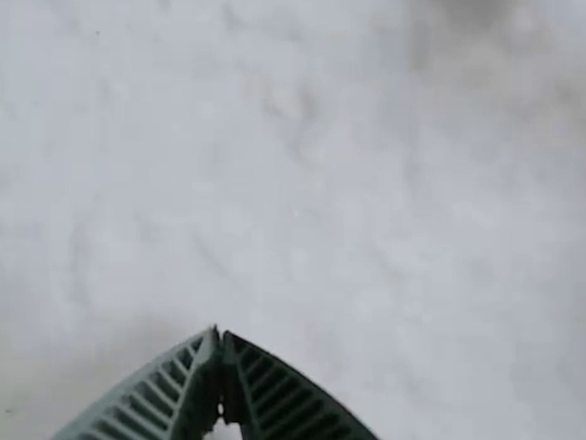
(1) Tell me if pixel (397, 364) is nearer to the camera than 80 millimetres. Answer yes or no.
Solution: No
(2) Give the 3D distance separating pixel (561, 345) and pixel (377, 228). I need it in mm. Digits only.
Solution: 48
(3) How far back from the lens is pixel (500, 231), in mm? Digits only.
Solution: 137
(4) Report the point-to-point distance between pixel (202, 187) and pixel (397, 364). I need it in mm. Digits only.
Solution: 64
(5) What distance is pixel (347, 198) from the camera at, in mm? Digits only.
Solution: 141
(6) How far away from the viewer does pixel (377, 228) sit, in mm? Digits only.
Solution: 139
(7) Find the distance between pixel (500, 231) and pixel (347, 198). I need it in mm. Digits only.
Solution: 36
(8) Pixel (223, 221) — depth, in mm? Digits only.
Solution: 142
